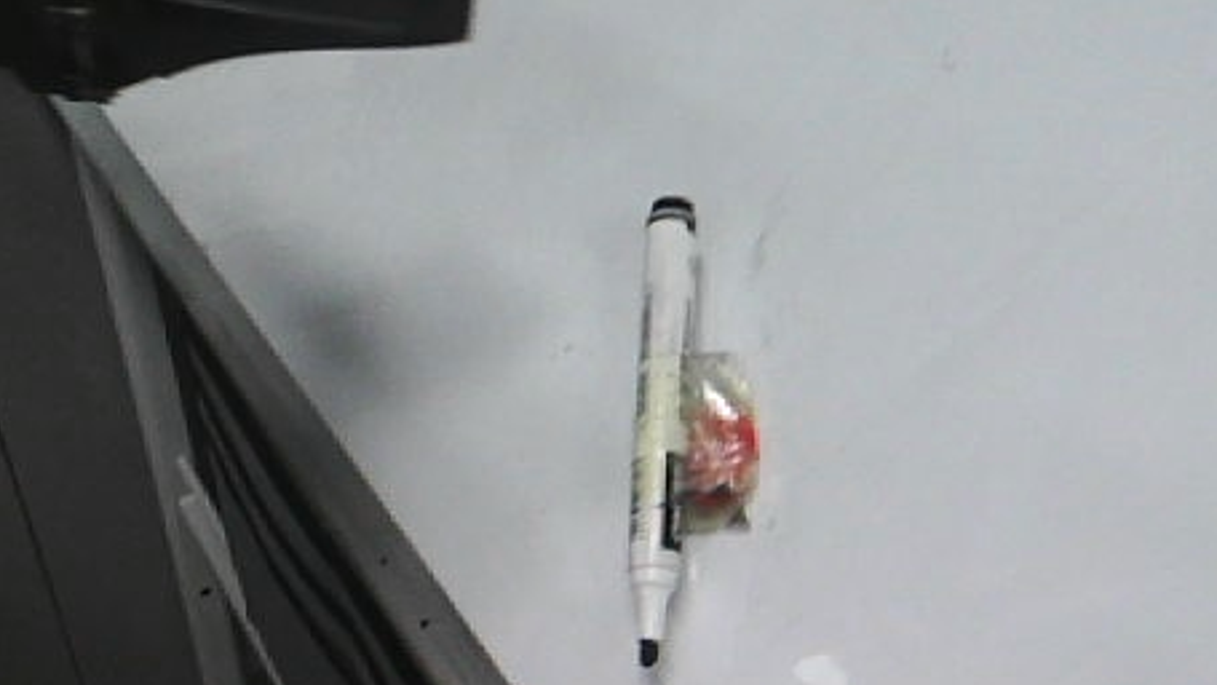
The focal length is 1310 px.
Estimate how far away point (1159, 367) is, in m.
0.319
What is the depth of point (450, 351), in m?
0.474
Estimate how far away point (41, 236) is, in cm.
99.2
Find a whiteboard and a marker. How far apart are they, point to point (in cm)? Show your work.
Whiteboard: pixel (1116, 220), depth: about 33.8 cm
Marker: pixel (670, 234), depth: about 39.8 cm
Gap across the image: about 11.6 cm
Depth gap = 39.8 - 33.8 = 6.0 cm
Total distance = sqrt(gap across the image^2 + depth gap^2) = sqrt(11.6^2 + 6.0^2) = 13.1 cm
